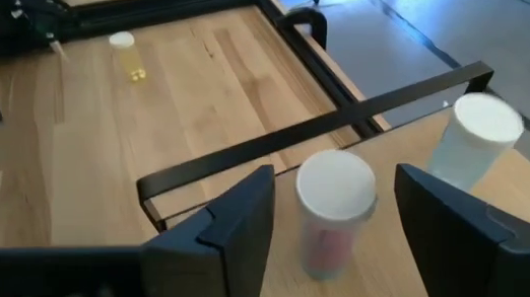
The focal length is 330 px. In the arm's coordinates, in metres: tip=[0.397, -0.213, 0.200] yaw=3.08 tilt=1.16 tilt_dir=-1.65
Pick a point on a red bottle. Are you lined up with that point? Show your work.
Red bottle: pixel (332, 207)
Going straight down, the gripper lands at: (340, 177)
Offset right in the picture ≈ -0.003 m
Offset up in the picture ≈ -0.012 m
Picture right, in the arm's axes = (cos(yaw), sin(yaw)) = (cos(3.08), sin(3.08)) = (-0.998, 0.062)
Picture up, in the arm's axes = (-sin(yaw), cos(yaw)) = (-0.062, -0.998)
Move = offset right * picture right + offset up * picture up = -0.003 * (-0.998, 0.062) + (-0.012) * (-0.062, -0.998) = (0.004, 0.012) m
Target = tip + move = (0.397, -0.213) + (0.004, 0.012) = (0.401, -0.201) m
Distance to move = sqrt(0.004^2 + 0.012^2) = 0.013 m
Lined up (within 0.02 m)? 0.013 < 0.02, so yes
